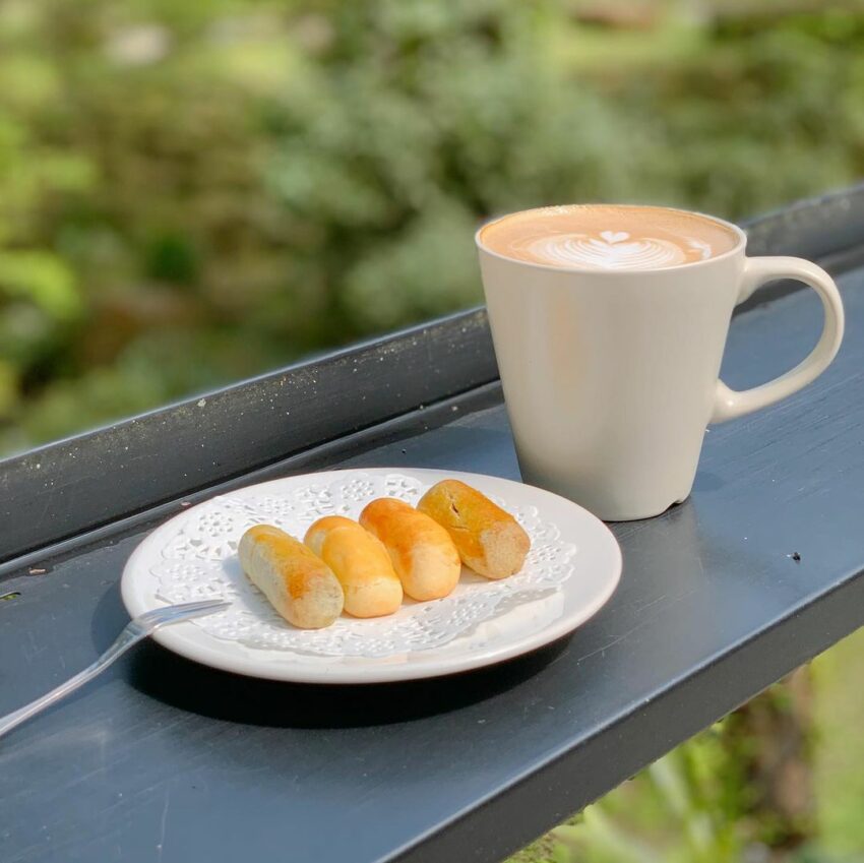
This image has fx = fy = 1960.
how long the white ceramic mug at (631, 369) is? Roughly 12.2 cm.
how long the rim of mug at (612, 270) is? Roughly 9.6 cm.
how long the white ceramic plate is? Roughly 15.7 cm.
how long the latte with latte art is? Roughly 9.4 cm.
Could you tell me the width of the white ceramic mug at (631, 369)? It's about 8.5 cm across.
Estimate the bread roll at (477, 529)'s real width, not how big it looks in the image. Looks like 1.9 cm.
